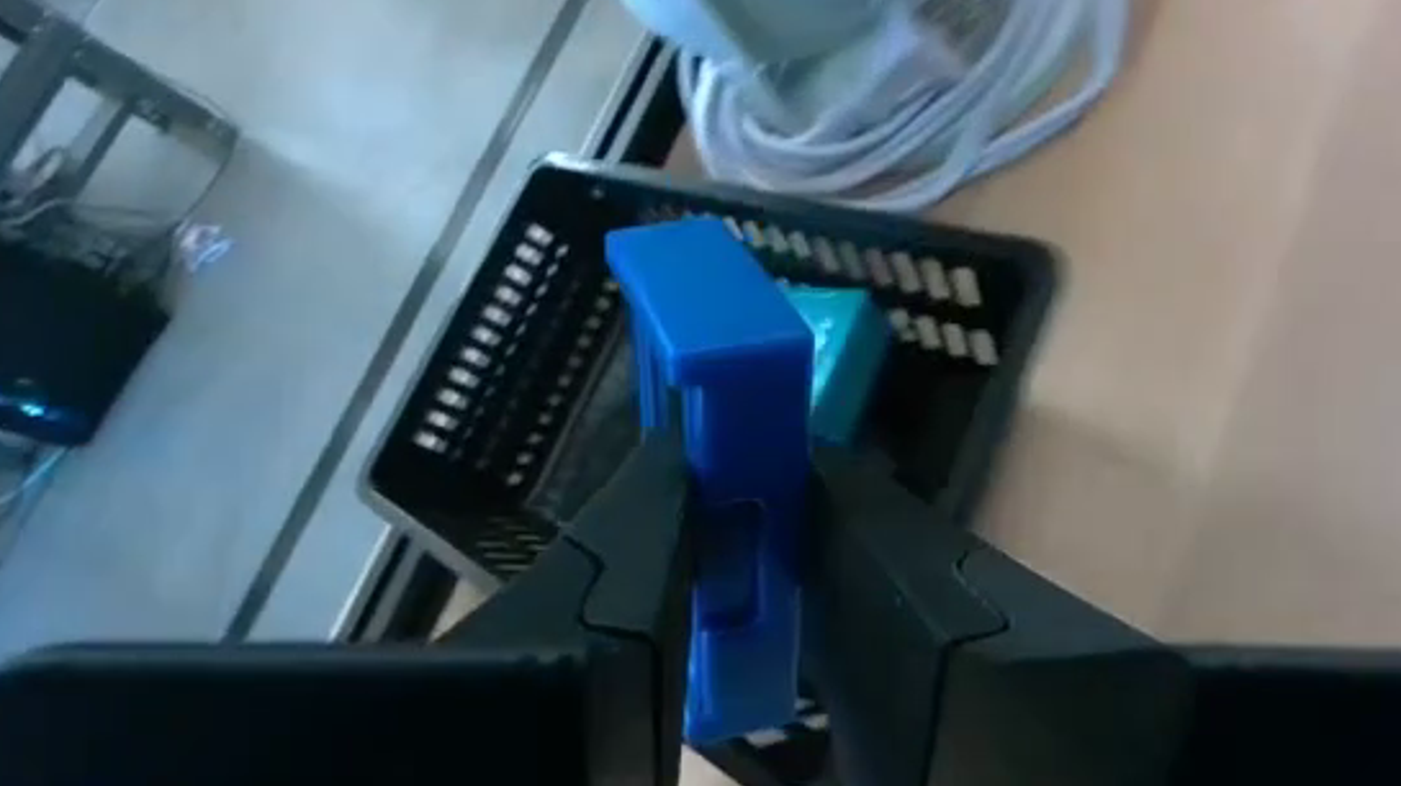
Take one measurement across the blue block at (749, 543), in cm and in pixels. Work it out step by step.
Actual span ≈ 6.9 cm
Edges: (696, 219), (779, 726)
Apparent span = √((779 − 696)² + (726 − 219)²) = 514 px
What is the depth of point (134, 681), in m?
0.04
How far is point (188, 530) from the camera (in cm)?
180.0
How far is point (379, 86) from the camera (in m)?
2.17
